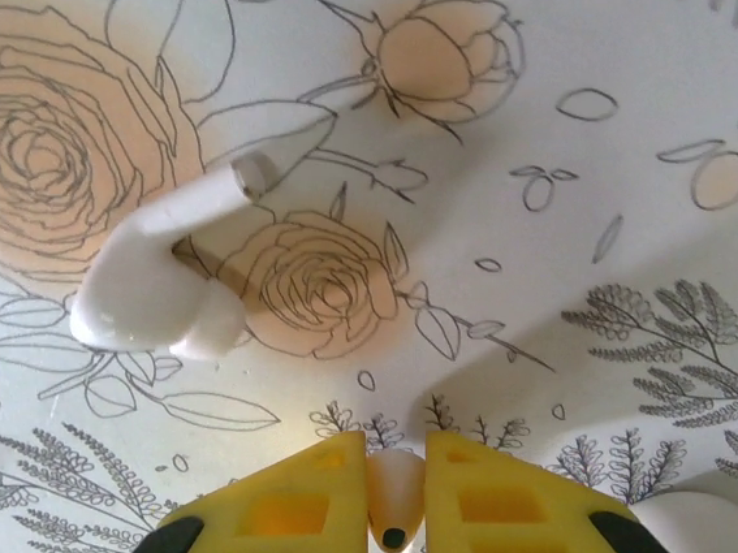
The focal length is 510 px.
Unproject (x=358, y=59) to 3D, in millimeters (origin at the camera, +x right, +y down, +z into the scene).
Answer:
(-1, -28, 66)

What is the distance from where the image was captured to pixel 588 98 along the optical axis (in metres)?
0.069

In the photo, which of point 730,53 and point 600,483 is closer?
point 730,53

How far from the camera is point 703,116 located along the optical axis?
0.070m

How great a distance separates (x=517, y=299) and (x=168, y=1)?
0.066 metres

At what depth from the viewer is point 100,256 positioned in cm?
7.2

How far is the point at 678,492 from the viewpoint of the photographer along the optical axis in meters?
0.106

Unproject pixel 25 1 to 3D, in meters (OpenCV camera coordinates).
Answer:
(-0.042, -0.033, 0.062)

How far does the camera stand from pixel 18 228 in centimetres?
7.6

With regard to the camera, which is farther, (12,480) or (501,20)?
(12,480)

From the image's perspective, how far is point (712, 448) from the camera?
0.102 meters

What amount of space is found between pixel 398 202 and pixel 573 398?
52 millimetres

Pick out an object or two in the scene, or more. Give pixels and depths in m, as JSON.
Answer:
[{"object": "small white earbud", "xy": [395, 491], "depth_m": 0.089}]

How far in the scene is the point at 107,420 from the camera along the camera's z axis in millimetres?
94

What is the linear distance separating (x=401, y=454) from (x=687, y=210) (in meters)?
0.063

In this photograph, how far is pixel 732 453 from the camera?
0.103 meters
